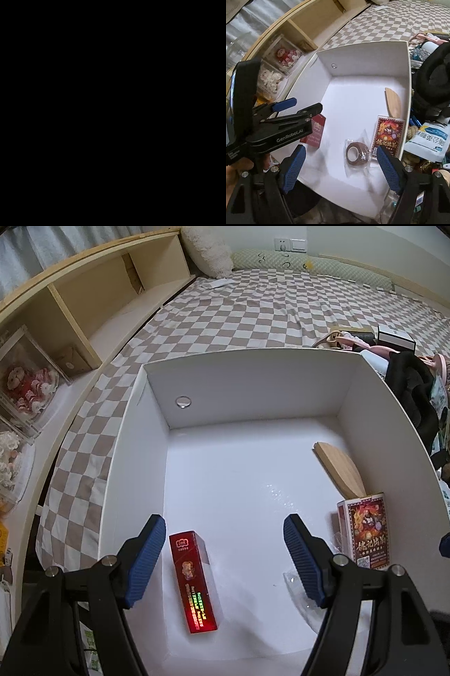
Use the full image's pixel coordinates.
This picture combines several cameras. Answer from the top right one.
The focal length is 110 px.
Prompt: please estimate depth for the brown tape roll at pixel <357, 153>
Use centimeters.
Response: 19.7 centimeters.

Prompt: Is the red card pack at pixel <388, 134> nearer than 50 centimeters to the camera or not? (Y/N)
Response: Y.

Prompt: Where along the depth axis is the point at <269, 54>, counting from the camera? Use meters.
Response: 0.462 meters.

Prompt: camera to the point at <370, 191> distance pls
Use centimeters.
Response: 18.1 centimeters.

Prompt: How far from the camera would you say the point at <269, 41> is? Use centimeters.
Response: 40.5 centimeters.

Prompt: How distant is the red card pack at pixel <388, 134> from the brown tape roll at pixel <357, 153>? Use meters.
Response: 0.069 meters.

